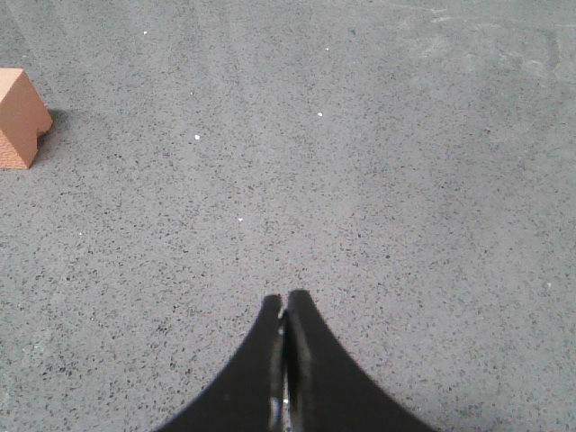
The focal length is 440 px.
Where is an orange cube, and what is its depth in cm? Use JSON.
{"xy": [24, 117], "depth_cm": 38.3}
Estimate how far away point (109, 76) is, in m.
0.469
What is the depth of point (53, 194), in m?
0.371
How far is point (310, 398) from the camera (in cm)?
7.0
